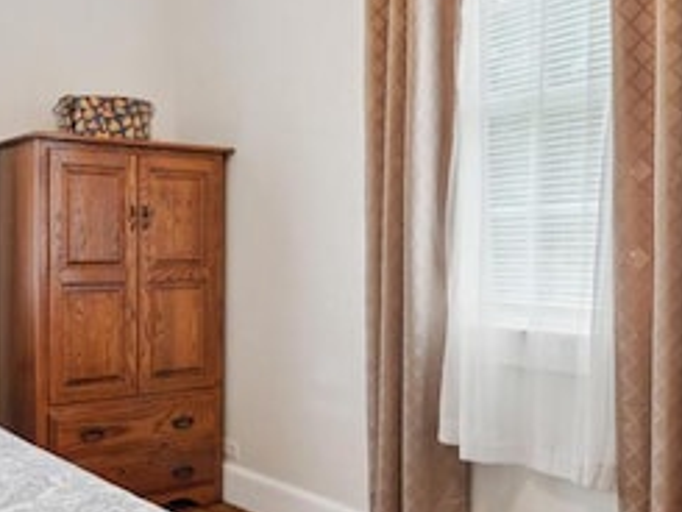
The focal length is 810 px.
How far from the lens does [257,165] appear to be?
3.49 meters

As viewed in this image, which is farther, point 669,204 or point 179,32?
point 179,32

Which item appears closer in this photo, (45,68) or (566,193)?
(566,193)

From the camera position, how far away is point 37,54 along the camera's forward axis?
3.40m

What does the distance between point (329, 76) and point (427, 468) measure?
1.48 metres

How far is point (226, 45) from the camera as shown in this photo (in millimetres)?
3618

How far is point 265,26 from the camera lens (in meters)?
3.43

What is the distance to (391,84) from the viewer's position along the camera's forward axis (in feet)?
8.94

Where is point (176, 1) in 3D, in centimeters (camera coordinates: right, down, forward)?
(-81, -123, 388)

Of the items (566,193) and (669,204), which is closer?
(669,204)

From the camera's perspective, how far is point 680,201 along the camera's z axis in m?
2.05

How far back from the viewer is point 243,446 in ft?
11.7

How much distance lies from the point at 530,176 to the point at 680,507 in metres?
0.95

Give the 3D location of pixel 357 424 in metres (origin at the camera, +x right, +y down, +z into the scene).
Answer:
(0.04, 0.63, 3.11)

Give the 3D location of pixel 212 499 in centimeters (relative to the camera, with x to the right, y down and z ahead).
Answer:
(-59, 109, 357)

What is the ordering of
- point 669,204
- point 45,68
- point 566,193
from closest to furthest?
1. point 669,204
2. point 566,193
3. point 45,68

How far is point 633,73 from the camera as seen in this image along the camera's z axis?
219cm

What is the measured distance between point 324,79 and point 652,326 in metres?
1.58

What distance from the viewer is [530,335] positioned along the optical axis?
8.14 ft

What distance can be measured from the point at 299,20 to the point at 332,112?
430 mm

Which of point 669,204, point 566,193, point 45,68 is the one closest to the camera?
point 669,204

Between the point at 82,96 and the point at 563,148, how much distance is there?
78.0 inches

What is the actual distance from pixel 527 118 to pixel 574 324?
0.60 metres
